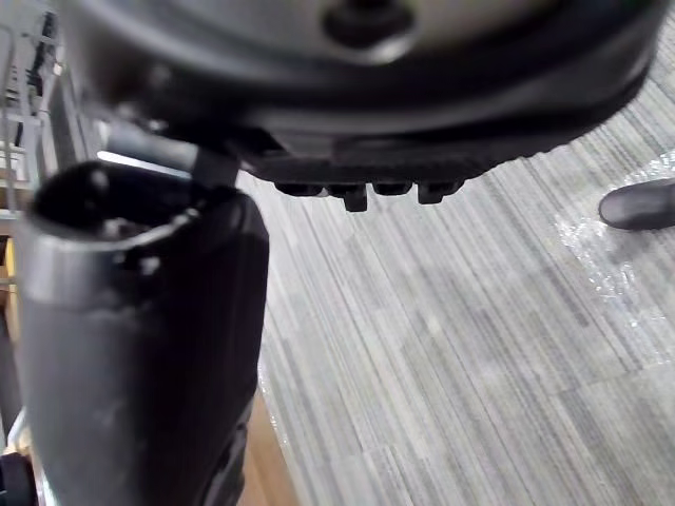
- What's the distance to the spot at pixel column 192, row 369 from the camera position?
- 5.1 cm
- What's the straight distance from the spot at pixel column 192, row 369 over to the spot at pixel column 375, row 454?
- 88.2 cm
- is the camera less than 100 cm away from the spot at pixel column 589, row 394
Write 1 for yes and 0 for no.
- 1
